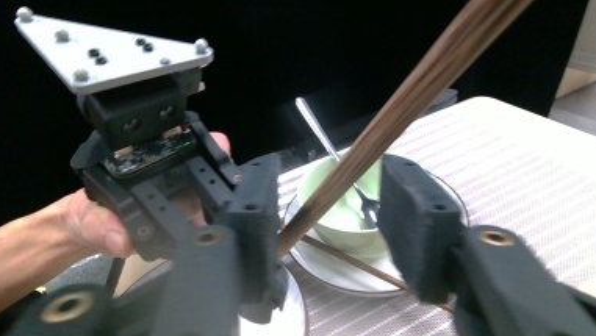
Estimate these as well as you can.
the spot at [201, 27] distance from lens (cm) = 111.0
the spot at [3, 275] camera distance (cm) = 25.9
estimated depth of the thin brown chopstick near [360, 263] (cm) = 29.2
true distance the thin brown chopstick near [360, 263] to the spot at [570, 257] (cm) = 18.8
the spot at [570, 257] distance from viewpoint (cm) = 30.0
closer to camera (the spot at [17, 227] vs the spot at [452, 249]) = spot at [452, 249]
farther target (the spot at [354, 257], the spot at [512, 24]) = spot at [512, 24]
